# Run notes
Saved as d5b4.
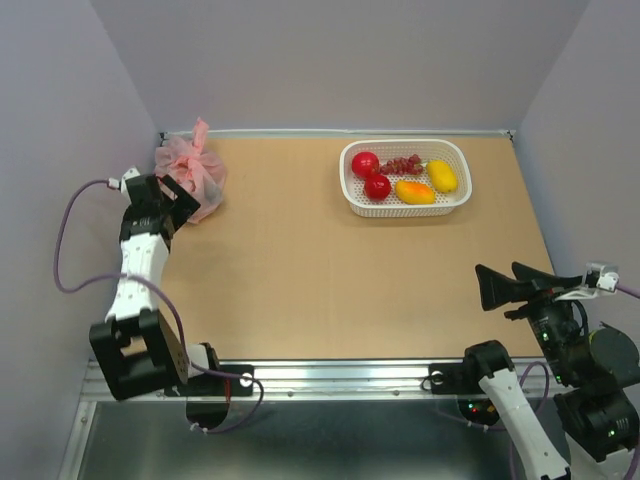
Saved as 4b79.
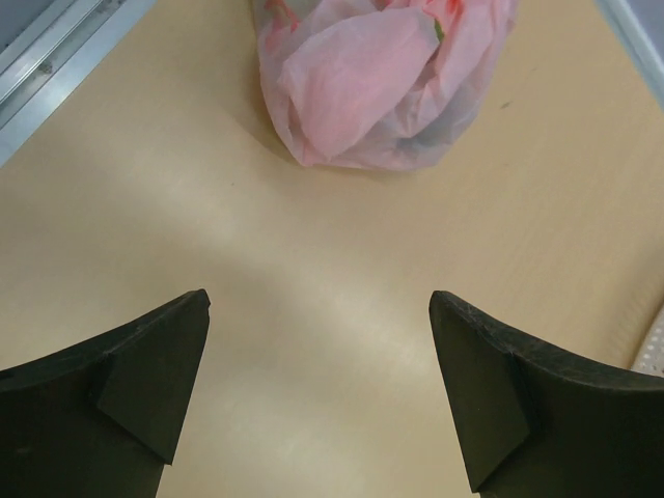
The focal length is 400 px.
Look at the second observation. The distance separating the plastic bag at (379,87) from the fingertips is 12.3 cm.
